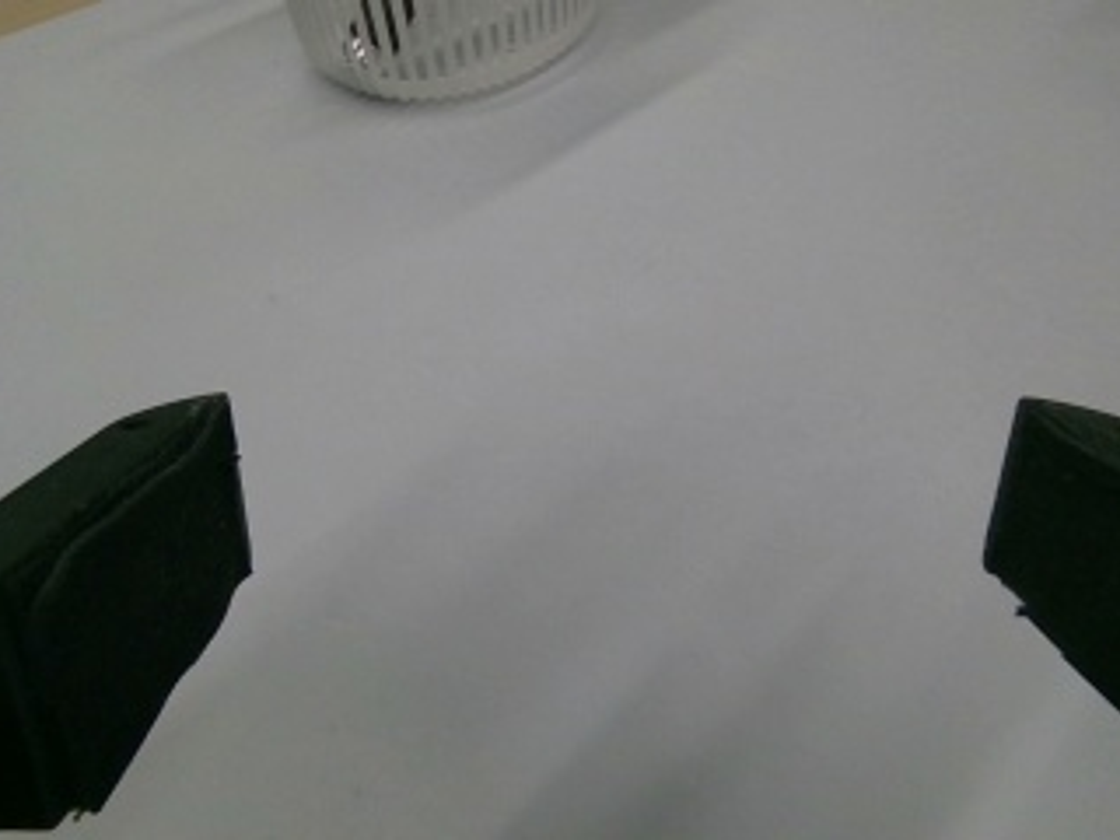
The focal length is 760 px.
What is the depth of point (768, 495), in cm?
17.9
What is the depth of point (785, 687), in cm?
15.2
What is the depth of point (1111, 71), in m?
0.288
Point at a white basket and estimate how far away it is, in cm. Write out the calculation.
Pixel: (400, 47)
Edge pixels: (306, 50), (565, 50)
Size in pixels = 565 - 306 = 259 px
Real size ≈ 9.7 cm
Depth = focal length · real size / size in pixels = 760 · 9.7 / 259 = 28.5 cm
